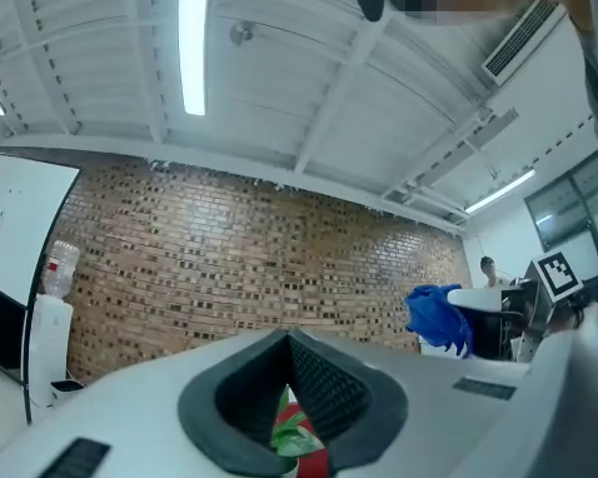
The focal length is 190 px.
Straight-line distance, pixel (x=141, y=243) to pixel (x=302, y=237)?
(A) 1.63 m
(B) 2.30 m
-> A
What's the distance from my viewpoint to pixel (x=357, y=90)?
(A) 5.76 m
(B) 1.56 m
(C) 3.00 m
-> B
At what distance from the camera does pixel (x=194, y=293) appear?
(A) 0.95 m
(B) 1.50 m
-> B
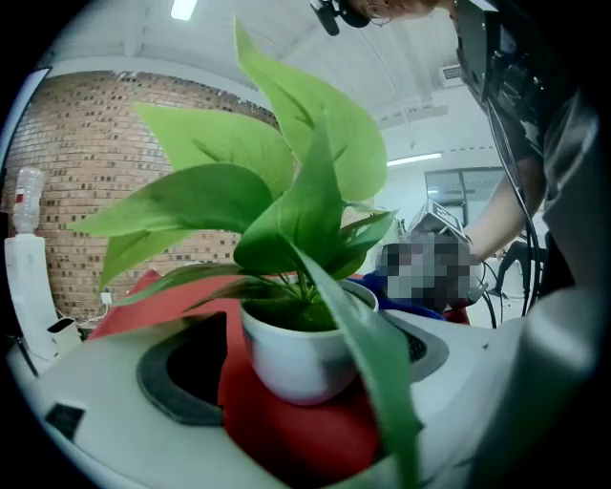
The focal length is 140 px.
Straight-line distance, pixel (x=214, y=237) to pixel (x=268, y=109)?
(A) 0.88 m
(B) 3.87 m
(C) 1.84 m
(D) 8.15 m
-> C
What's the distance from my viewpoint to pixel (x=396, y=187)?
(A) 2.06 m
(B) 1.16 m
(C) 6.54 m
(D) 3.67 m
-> D
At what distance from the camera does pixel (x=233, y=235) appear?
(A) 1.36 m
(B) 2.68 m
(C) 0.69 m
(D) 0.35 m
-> A
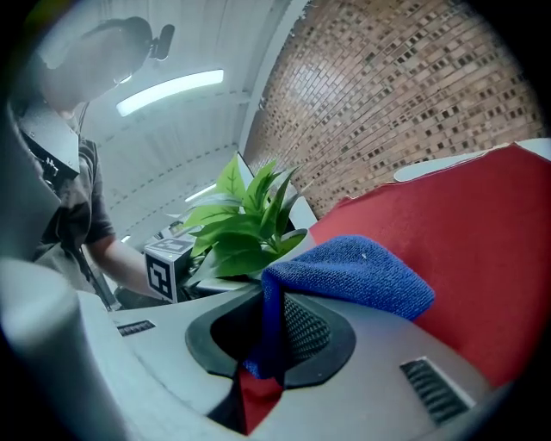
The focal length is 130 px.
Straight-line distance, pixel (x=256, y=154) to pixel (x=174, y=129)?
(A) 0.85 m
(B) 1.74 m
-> B
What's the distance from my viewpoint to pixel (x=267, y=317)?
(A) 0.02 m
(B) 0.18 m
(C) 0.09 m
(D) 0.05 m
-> C
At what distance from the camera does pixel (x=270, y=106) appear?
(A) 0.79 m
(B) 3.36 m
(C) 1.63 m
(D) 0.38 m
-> C
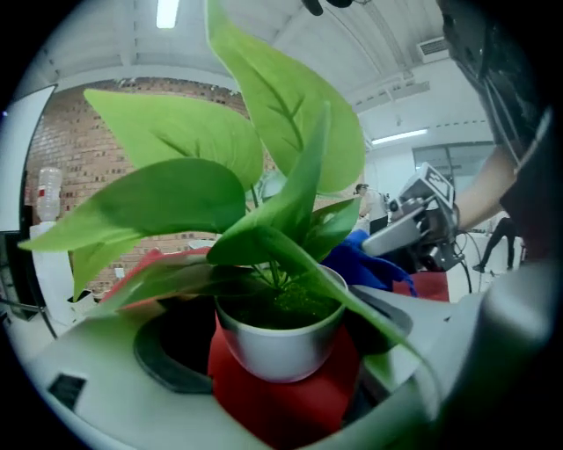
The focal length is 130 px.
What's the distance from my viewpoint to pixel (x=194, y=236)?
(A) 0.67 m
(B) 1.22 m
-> B
